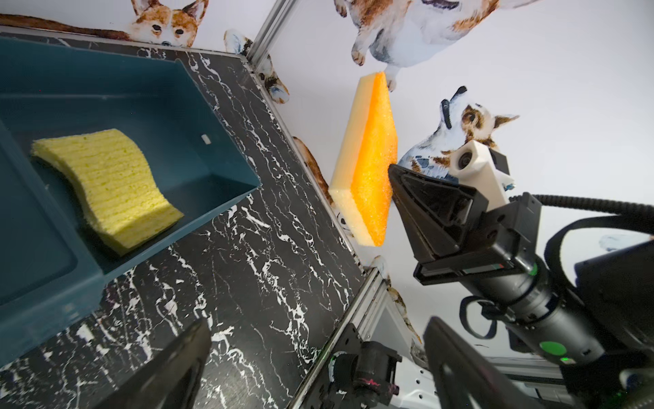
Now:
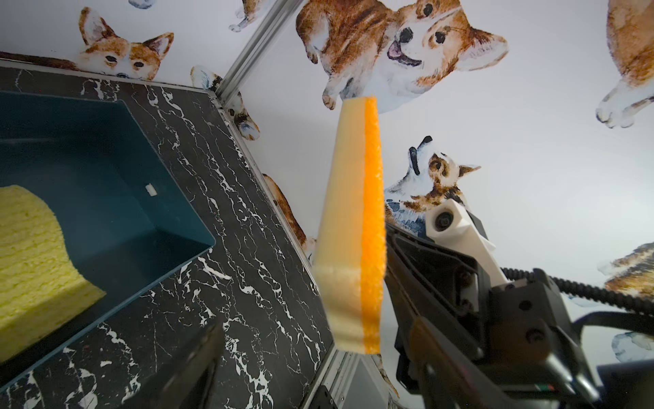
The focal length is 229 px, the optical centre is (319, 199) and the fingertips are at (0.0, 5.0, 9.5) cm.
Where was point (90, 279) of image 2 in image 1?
[172, 203]
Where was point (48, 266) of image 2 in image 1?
[144, 190]
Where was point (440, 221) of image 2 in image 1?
[462, 161]
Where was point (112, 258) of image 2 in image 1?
[182, 193]
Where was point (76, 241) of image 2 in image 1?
[156, 177]
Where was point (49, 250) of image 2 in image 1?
[143, 178]
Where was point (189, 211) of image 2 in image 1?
[238, 156]
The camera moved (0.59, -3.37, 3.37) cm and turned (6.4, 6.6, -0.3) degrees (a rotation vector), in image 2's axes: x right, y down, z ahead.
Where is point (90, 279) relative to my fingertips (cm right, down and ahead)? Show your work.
Same point in image 1: (172, 203)
Lens distortion: small, but non-square pixels can throw off triangulation
Depth ~ 21.2 cm
Right of the camera ~ -21.3 cm
Down from the camera ~ 6.9 cm
From the fingertips = (right, down, depth) - fingertips = (-21.3, 6.9, 21.2) - (0.0, 5.0, 9.5) = (-21.3, 1.9, 11.7) cm
Between the fingers? no
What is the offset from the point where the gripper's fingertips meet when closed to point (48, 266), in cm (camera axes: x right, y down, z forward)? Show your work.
Same point in image 1: (144, 190)
Lens distortion: small, but non-square pixels can throw off triangulation
Depth ~ 17.5 cm
Right of the camera ~ -20.8 cm
Down from the camera ~ 4.8 cm
From the fingertips = (right, down, depth) - fingertips = (-20.8, 4.8, 17.5) - (0.0, 5.0, 9.5) = (-20.8, -0.2, 8.0) cm
Between the fingers? no
